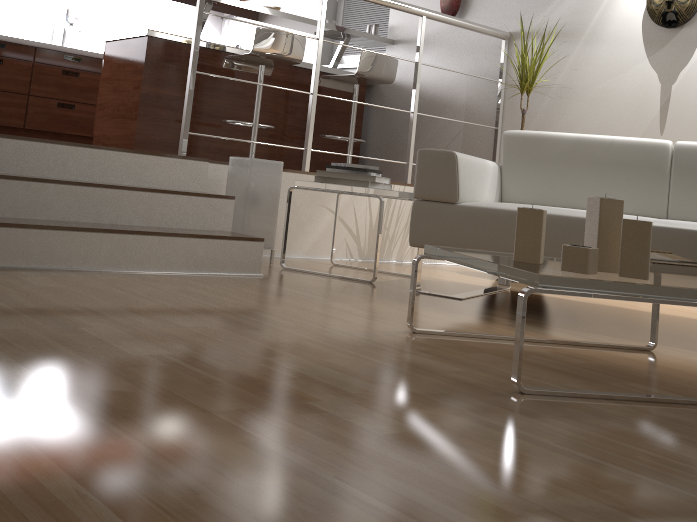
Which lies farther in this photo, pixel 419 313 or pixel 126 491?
pixel 419 313

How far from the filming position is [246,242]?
11.6 feet

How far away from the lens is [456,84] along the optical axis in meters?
5.91

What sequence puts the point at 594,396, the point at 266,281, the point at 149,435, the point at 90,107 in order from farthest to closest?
the point at 90,107 → the point at 266,281 → the point at 594,396 → the point at 149,435

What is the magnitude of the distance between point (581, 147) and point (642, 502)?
275 centimetres

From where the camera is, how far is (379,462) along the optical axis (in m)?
1.36

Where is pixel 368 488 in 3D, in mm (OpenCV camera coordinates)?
(24, 292, 1240)

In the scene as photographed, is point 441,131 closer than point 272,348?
No

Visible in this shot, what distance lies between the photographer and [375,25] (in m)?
6.39

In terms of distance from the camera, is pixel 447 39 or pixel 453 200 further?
pixel 447 39

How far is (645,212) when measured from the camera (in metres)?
3.74

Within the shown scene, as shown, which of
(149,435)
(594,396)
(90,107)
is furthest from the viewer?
(90,107)

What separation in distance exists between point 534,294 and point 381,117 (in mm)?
2668

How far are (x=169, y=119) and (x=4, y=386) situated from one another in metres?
4.15

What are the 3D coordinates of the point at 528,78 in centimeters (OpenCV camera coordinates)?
(99, -99, 478)

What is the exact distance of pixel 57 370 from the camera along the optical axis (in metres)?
1.65

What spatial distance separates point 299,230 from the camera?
15.3 feet

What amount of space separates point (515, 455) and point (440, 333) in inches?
44.9

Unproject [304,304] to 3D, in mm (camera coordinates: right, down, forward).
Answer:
(-144, 136, 2925)

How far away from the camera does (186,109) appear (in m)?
4.13

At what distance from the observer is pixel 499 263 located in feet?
7.02

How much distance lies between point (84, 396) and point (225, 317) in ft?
3.22

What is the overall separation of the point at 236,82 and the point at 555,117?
6.81ft
